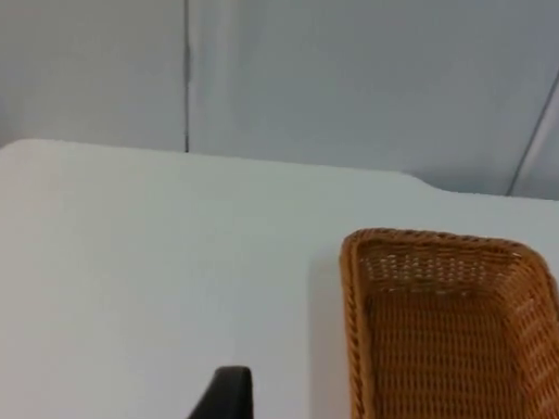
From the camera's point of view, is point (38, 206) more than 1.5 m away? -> No
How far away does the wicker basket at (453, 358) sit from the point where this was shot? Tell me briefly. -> 0.580 m.
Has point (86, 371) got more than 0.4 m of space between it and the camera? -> Yes
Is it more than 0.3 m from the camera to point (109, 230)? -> Yes
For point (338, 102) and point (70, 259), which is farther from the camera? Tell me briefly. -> I think point (338, 102).
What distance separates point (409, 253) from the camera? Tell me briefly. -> I'd estimate 0.620 m.
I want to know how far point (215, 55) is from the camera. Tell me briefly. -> The camera is 0.704 m from point (215, 55).
